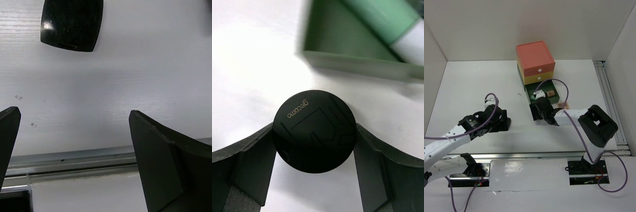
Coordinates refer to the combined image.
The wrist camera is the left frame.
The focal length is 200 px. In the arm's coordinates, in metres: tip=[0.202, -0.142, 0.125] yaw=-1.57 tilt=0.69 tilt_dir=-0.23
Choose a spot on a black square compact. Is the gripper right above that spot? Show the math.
Black square compact: at (72, 18)
Spot straight below the gripper: (60, 83)
Gap right in the image ≈ 0.012 m
Gap up in the image ≈ 0.078 m
Image right, in the arm's axes = (cos(yaw), sin(yaw)) = (cos(-1.57), sin(-1.57)) = (0.001, -1.000)
Image up, in the arm's axes = (-sin(yaw), cos(yaw)) = (1.000, 0.001)
Move = gap right × image right + gap up × image up = 0.012 × (0.001, -1.000) + 0.078 × (1.000, 0.001) = (0.078, -0.012) m
New position = tip + move = (0.202, -0.142) + (0.078, -0.012) = (0.280, -0.154) m
Distance to move = √(0.078² + (-0.012)²) = 0.079 m
Lined up (within 0.02 m)? 0.079 ≥ 0.02, so no
